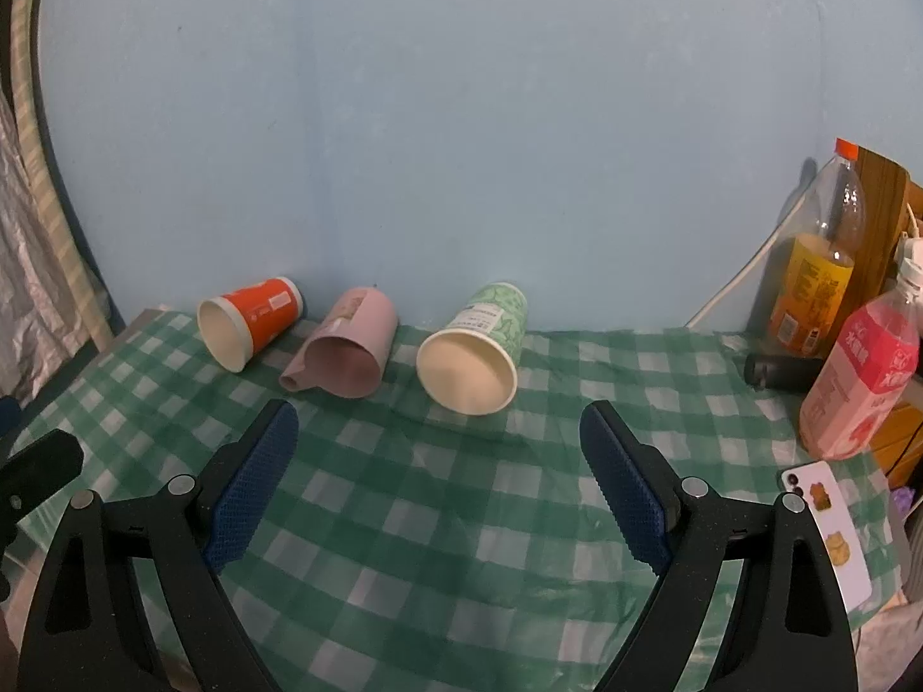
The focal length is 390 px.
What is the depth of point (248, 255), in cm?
45.1
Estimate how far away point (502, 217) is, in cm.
38.4
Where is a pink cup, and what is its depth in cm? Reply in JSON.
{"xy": [344, 358], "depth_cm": 37.6}
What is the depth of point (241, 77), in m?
0.336
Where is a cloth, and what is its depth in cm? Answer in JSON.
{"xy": [432, 558], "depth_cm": 22.4}
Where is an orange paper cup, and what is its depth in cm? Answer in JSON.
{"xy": [238, 323], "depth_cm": 35.8}
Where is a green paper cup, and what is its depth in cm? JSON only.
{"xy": [468, 363], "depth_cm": 38.2}
